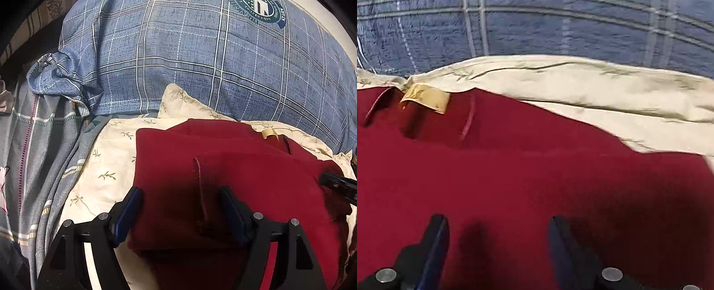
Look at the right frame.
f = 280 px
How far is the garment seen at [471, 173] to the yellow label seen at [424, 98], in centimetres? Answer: 9.4 centimetres
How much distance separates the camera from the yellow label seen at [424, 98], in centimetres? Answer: 20.9 centimetres
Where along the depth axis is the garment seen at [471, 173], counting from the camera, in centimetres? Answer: 15.1 centimetres
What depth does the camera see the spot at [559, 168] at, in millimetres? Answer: 147 millimetres
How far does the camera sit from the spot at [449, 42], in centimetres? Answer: 23.8 centimetres
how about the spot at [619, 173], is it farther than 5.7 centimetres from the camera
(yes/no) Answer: yes
